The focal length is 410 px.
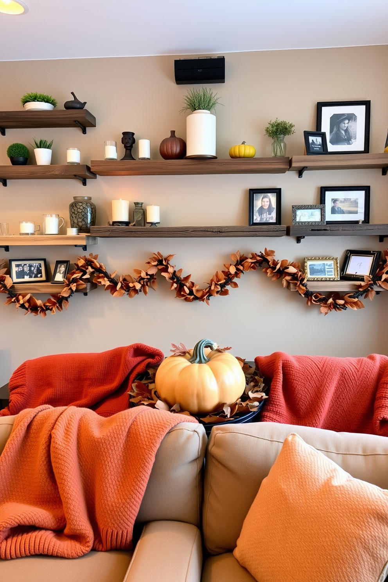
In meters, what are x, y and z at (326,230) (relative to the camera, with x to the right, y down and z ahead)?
(0.85, -0.39, 2.64)

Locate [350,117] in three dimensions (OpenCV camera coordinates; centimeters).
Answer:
(103, -114, 271)

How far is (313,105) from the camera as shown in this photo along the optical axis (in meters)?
2.74

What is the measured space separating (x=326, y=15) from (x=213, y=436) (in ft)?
7.65

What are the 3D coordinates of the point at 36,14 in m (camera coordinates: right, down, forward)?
(-0.84, -1.48, 2.22)

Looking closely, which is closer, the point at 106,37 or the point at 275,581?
the point at 275,581

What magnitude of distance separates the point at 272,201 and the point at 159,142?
868 millimetres

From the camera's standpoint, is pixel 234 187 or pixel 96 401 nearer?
pixel 96 401

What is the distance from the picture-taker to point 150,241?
2.90 metres

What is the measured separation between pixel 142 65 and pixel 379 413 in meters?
2.57

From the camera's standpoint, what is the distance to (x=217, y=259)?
289 cm

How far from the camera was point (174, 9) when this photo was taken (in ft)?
7.19

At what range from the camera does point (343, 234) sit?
265 centimetres

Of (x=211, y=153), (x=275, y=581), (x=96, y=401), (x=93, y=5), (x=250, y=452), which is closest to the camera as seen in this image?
(x=275, y=581)

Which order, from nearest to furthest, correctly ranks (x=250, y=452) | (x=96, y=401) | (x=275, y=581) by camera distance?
(x=275, y=581) → (x=250, y=452) → (x=96, y=401)

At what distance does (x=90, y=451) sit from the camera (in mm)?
1195

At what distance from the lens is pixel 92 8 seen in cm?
218

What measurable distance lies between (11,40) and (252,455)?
9.01ft

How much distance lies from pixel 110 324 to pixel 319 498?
2205 millimetres

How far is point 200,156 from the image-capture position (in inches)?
102

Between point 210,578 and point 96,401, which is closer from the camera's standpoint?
point 210,578

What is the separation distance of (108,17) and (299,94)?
1267 millimetres

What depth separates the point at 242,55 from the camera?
272 centimetres
